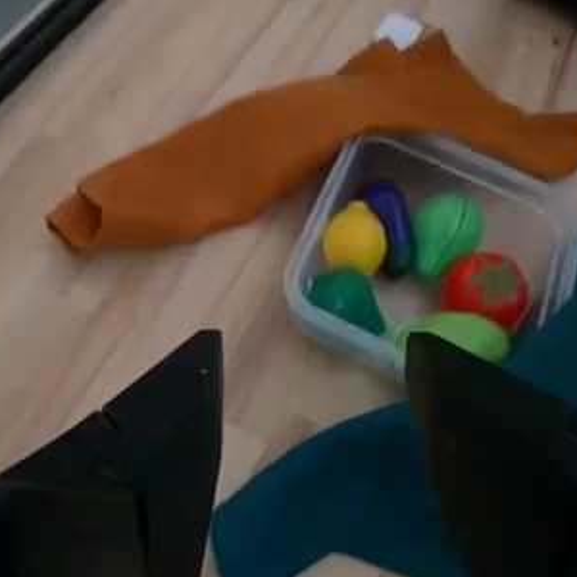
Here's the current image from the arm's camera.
(1) The red tomato seen at (483,279) stays where it is. Does the teal cloth seen at (339,499) need to be moved left or right to reach it?
A: left
B: right
Solution: B: right
(2) If we moved the orange cloth seen at (199,183) instead of the camera, which way sideways would it need to go to be horizontally centred in the photo?
A: right
B: left
Solution: A: right
(3) The teal cloth seen at (339,499) doesn't move. Which direction in the frame, up or down, does the orange cloth seen at (199,183) have to travel to reach it?
A: down
B: up
Solution: A: down
(4) If the teal cloth seen at (339,499) were slid to the red tomato seen at (483,279), which way would it move in the image, down or up?
A: down
B: up
Solution: B: up
(5) The gripper's maximum opening is 10 cm. Is the red tomato seen at (483,279) too wide to go between the fingers?
A: Yes
B: No
Solution: B: No
